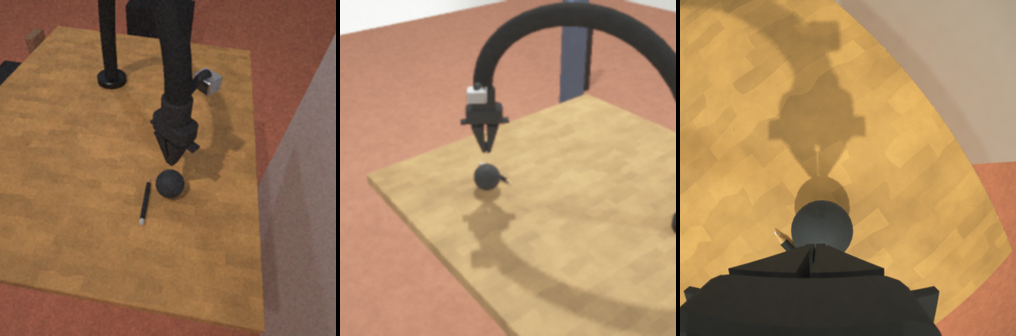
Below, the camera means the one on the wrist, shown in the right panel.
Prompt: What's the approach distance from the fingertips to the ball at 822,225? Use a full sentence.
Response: Ignoring sideways offset, the ball at 822,225 is ahead of the fingertips along the approach axis by 1.5 in.

